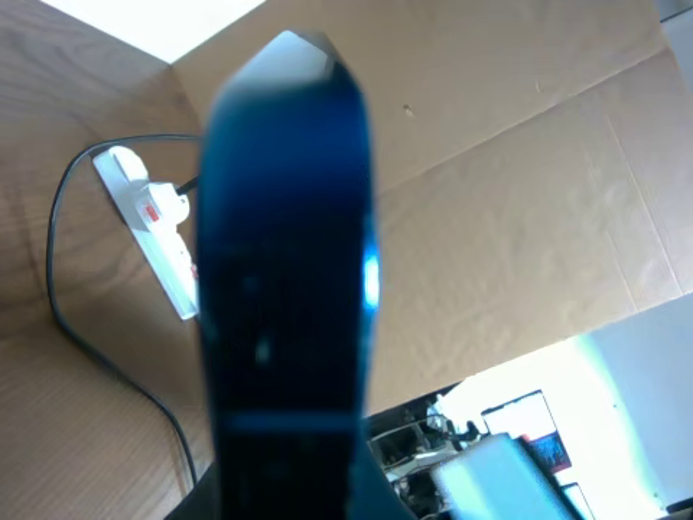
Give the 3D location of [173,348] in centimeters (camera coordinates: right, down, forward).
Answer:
(-18.6, 9.5, 48.9)

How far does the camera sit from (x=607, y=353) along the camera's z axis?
3.31 metres

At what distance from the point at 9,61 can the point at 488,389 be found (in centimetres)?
316.2

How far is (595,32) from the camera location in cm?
81.4

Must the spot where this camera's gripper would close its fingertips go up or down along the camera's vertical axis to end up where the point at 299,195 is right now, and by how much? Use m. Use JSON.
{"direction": "up", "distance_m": 0.041}

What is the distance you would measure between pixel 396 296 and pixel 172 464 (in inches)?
24.25

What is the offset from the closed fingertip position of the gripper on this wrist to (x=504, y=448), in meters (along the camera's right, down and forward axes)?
(0.051, 0.016, 0.032)

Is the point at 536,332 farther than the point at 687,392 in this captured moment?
No

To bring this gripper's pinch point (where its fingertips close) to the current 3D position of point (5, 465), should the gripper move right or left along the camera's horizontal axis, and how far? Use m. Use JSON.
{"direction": "left", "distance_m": 0.193}

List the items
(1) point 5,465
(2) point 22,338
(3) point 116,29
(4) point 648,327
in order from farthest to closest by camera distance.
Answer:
1. (4) point 648,327
2. (3) point 116,29
3. (2) point 22,338
4. (1) point 5,465

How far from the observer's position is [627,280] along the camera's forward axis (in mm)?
896

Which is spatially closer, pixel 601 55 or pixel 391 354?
pixel 601 55

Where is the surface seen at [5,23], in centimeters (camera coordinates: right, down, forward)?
(-34.8, -24.1, 44.4)

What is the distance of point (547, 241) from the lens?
0.90 metres

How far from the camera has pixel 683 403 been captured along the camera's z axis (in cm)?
334.1

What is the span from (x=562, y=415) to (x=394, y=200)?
9.518 feet

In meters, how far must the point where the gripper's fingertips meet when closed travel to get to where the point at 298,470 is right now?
0.04

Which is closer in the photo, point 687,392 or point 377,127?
point 377,127

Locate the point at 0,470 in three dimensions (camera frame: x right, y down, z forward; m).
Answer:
(-0.204, 0.124, 0.256)

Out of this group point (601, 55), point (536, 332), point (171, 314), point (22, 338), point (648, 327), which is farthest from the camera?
point (648, 327)

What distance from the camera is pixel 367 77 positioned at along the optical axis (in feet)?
2.84

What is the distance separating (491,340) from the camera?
955 mm

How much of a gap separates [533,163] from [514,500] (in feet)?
2.75

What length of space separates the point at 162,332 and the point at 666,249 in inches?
33.83

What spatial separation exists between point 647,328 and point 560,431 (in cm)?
89.1

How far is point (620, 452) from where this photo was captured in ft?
10.57

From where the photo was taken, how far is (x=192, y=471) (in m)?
0.43
